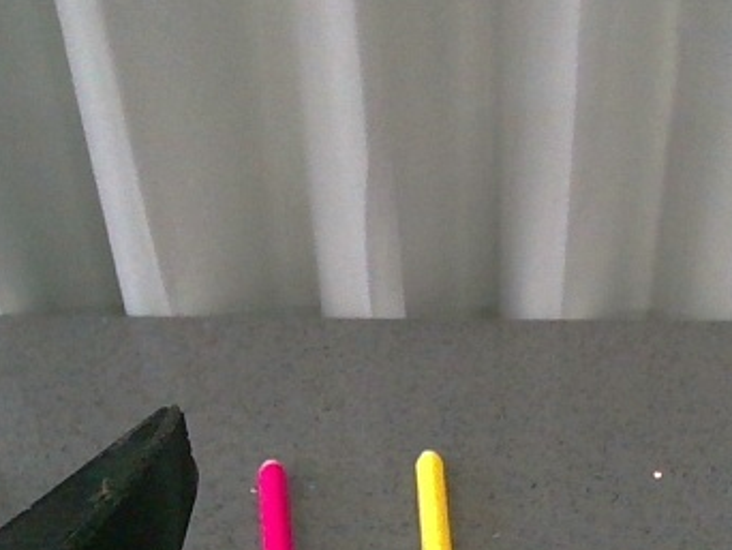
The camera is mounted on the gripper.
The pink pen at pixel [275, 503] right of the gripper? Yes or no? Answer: No
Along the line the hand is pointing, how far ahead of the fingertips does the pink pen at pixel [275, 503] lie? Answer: 0.258 m
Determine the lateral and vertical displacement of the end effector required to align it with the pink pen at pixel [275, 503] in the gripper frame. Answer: Left 0.110 m / down 0.288 m
